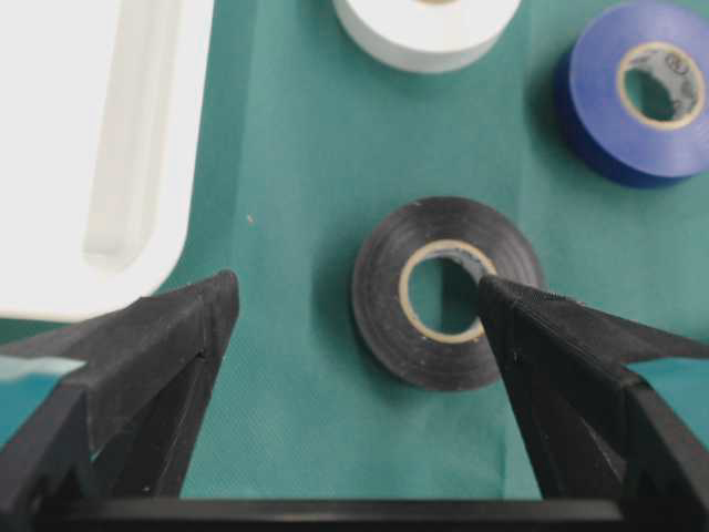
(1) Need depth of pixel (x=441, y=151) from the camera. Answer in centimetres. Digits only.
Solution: 28.0
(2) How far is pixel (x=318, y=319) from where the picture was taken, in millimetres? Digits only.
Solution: 260
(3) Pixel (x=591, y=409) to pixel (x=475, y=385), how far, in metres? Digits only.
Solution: 0.145
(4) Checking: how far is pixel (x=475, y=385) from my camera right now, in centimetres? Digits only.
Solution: 24.5
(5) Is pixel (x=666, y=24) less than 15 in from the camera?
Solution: yes
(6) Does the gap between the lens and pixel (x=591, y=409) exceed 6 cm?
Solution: yes
